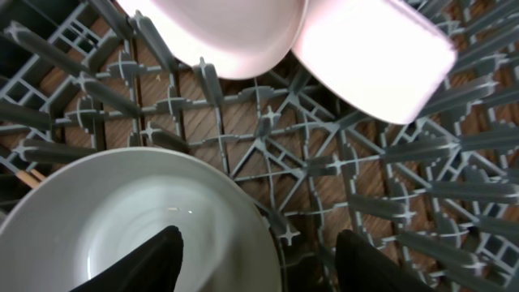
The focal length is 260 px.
Prompt: The pink plate located at column 240, row 32 sits on which side of the fingers, left or right?
Response: left

Prompt: To line the tool tip up with the pink plate located at column 240, row 32, do you move up or down in the image?
Response: up

Prompt: Along the line the hand is pointing, how far ahead of the fingertips does the pink plate located at column 240, row 32 lie (centimeters)? Leave out the unit.
Response: 12.3

